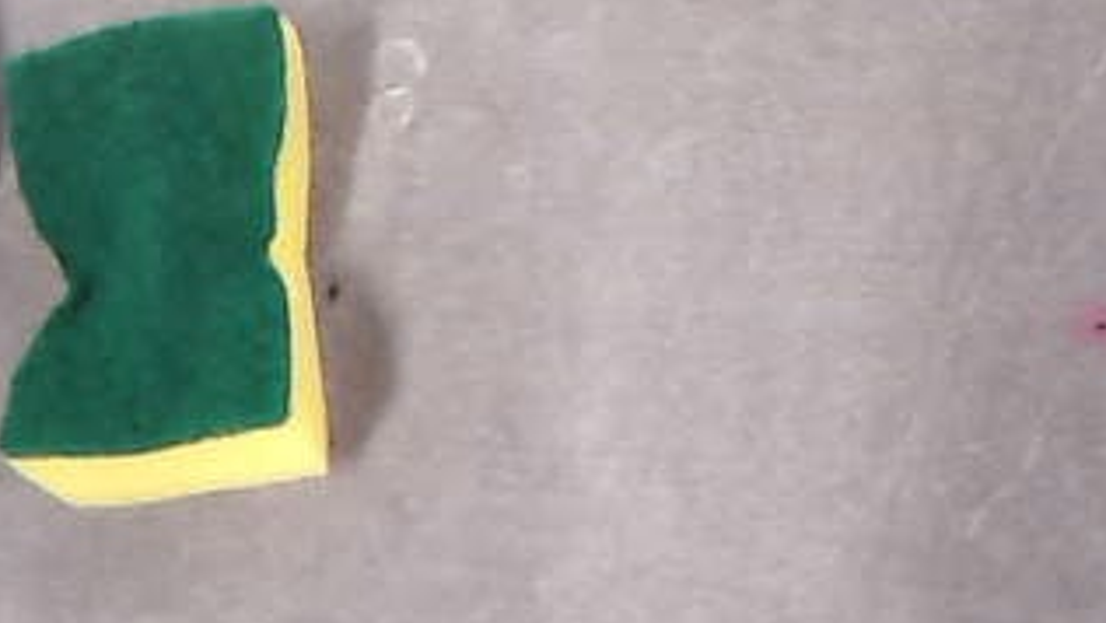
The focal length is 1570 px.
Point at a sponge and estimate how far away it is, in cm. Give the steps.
Pixel: (169, 383)
Edges: (136, 21), (166, 496)
Span in pixels = sqrt((166 - 136)^2 + (496 - 21)^2) = 476 px
True span ≈ 10.1 cm
Distance from the camera = focal length * true span / span in pixels = 1570 * 10.1 / 476 = 33.3 cm
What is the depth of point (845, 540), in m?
0.306
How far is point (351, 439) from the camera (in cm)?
34.3
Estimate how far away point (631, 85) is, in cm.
34.3
